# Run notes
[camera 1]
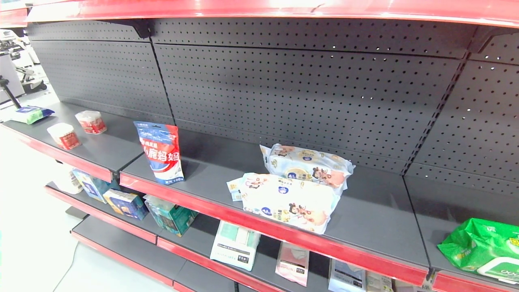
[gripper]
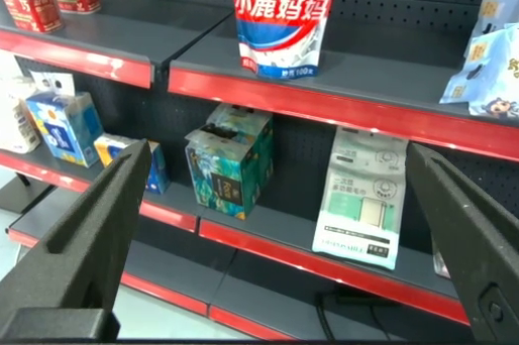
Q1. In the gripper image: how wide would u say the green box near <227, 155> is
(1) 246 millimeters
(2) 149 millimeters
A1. 2

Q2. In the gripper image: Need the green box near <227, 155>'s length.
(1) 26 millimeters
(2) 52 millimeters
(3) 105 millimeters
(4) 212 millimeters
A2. 4

